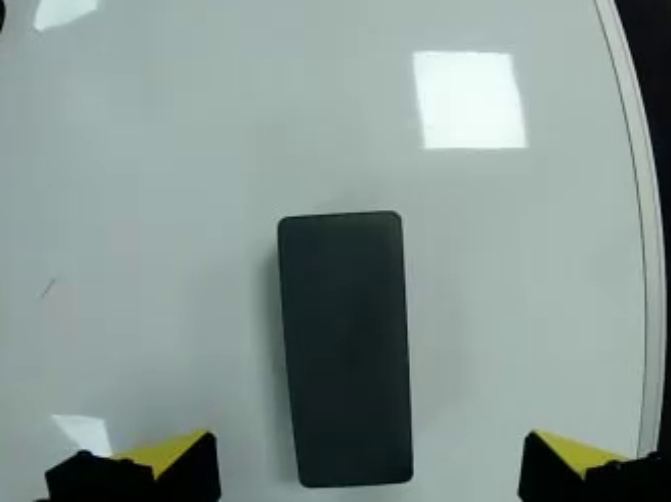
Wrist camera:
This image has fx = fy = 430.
Operator: How wide is the eraser near 347,330 from the gripper's point of view?
Robot: I'd put it at 0.046 m.
Operator: Need depth of the eraser near 347,330 from the camera.
Robot: It's 0.157 m away.
